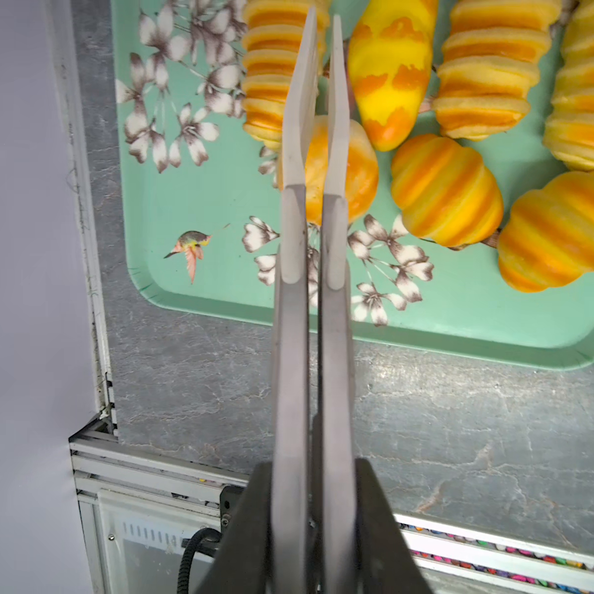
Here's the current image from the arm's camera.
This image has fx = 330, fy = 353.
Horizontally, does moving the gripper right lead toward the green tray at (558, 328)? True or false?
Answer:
true
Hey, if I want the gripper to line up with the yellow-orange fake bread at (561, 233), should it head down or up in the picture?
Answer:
up
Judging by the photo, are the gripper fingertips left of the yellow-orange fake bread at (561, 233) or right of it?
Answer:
left
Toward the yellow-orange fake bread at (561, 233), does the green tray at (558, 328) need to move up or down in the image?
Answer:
up
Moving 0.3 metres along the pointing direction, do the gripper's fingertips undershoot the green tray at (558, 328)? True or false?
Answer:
false
